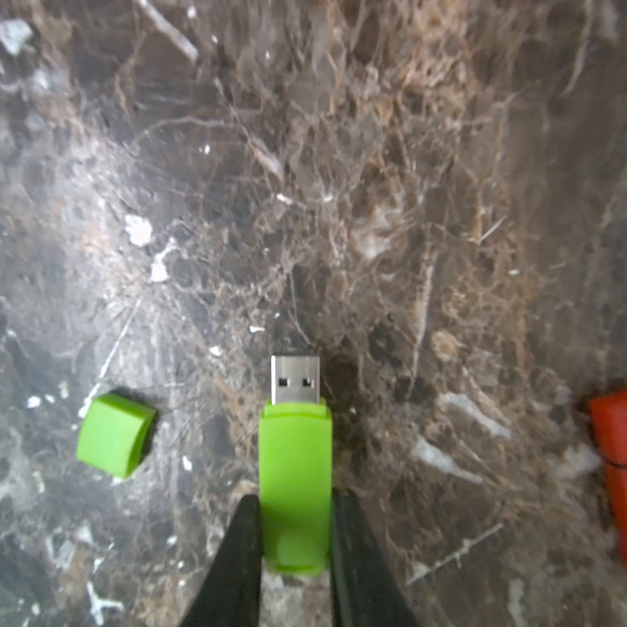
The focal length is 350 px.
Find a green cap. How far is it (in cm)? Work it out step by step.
Position in the image: (116, 423)
Opposite edges: (83, 422), (142, 446)
Size in the image = √((142 − 83)² + (446 − 422)²) = 64 px
Actual size ≈ 1.8 cm
Distance = focal length × actual size / size in the image = 350 × 1.8 / 64 = 9.8 cm
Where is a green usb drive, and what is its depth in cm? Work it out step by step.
Position in the image: (294, 427)
Opposite edges: (295, 355), (295, 574)
Size in the image = 574 − 355 = 219 px
Actual size ≈ 5.4 cm
Distance = focal length × actual size / size in the image = 350 × 5.4 / 219 = 8.6 cm
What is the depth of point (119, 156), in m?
0.103
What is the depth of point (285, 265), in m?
0.104
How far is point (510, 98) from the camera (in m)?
0.099
